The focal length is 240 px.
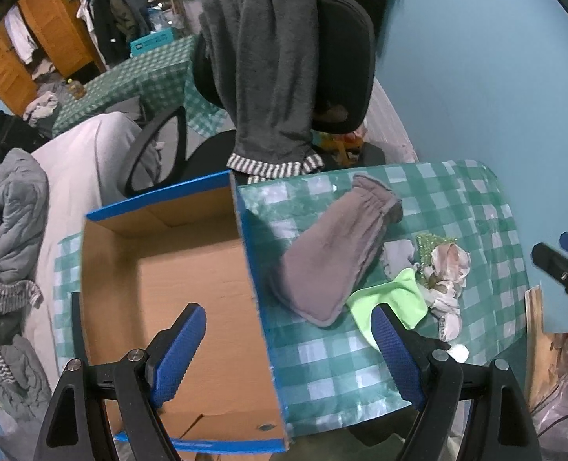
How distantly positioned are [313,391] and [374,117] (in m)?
1.082

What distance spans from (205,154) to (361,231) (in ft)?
1.767

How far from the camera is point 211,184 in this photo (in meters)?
0.261

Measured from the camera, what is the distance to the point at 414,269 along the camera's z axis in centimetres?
29.1

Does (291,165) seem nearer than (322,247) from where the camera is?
No

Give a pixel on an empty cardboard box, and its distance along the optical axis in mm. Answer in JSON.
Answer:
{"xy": [179, 289], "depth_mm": 322}

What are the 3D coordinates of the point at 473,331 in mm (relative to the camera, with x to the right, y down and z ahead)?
(316, 165, 282)

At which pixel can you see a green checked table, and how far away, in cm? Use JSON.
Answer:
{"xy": [457, 203], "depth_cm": 35.5}

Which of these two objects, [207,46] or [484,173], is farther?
[207,46]

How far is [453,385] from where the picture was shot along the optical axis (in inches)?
2.06

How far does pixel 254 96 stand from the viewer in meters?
0.532

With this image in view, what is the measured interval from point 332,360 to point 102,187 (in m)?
0.972

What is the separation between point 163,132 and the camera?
51.78 inches

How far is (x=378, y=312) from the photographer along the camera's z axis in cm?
10.6

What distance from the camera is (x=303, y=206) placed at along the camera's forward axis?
35.7 cm

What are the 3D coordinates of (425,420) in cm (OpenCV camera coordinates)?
(4.0, 5.4, 4.3)

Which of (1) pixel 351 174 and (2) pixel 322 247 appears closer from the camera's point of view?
(2) pixel 322 247

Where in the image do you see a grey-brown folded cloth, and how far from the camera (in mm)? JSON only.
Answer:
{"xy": [336, 258], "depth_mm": 301}

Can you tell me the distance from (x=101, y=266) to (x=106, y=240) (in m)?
0.044

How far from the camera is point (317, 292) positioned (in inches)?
11.56

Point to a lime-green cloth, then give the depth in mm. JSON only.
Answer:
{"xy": [395, 297], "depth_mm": 286}
